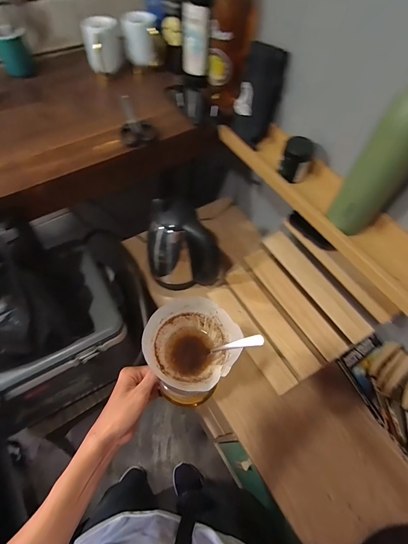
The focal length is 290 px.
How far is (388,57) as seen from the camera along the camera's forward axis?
0.60 meters

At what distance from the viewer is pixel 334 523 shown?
54.0cm

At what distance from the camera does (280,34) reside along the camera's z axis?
608 millimetres

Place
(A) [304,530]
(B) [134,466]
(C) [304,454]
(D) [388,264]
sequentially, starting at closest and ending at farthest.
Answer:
(D) [388,264] < (A) [304,530] < (C) [304,454] < (B) [134,466]

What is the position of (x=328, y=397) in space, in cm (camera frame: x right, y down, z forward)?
(27.8, 28.1, 64.3)

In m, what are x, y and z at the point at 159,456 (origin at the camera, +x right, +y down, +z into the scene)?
(-0.182, 0.760, 1.183)

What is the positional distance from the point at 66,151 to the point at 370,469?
2.912ft

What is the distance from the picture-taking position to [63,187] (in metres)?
0.58

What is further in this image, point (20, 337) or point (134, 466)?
point (134, 466)

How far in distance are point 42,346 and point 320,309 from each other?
0.60 metres

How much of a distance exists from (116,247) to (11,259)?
54.6 centimetres

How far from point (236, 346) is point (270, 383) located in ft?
1.15

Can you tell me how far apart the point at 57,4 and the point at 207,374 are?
90.1 centimetres

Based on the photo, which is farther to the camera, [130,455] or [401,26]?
[130,455]

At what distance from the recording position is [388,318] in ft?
1.85

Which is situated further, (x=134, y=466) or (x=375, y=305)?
(x=134, y=466)

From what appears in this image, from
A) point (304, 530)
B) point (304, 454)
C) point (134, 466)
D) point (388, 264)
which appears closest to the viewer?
point (388, 264)

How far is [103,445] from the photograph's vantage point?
0.36 meters

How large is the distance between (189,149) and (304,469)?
3.192 feet

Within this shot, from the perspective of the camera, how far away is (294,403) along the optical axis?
0.65m

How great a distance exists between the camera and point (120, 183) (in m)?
0.95

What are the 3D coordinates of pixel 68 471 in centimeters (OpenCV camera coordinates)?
(-16.7, 24.5, 35.3)

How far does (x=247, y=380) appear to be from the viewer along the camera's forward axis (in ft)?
2.19
